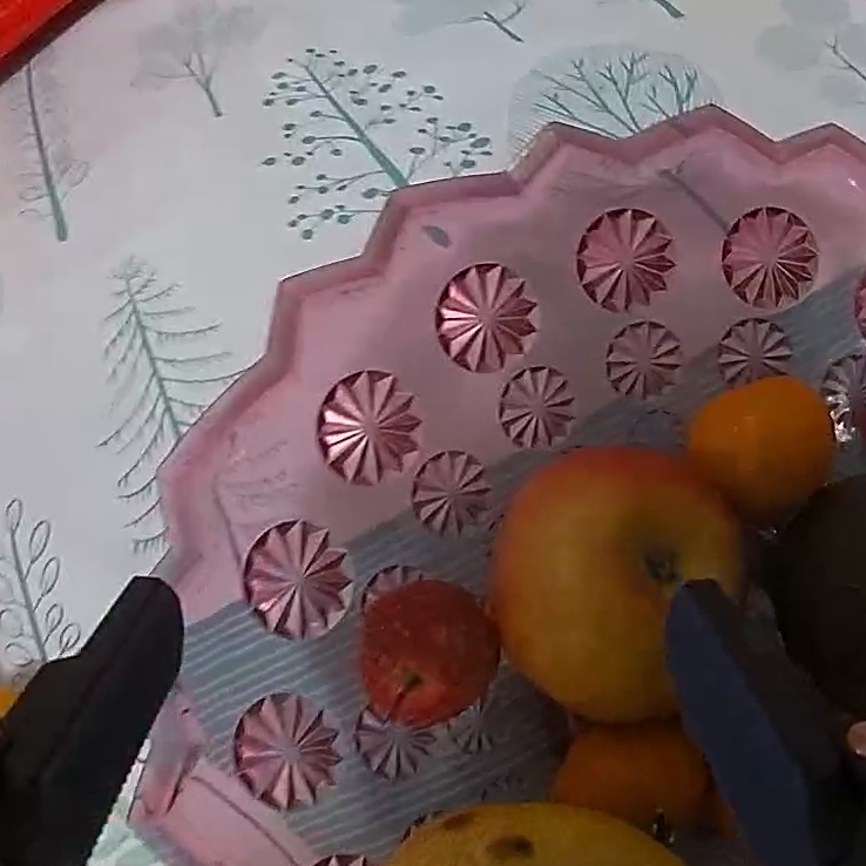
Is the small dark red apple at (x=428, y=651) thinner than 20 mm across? Nope.
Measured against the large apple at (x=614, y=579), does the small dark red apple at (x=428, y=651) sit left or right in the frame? Left.
